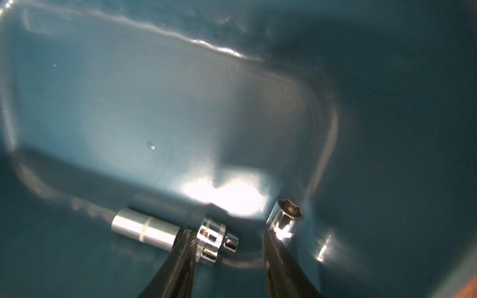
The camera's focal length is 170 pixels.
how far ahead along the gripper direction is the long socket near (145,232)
About 0.020 m
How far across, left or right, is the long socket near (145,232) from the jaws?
Left 0.063 m
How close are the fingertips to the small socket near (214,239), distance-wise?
About 0.025 m
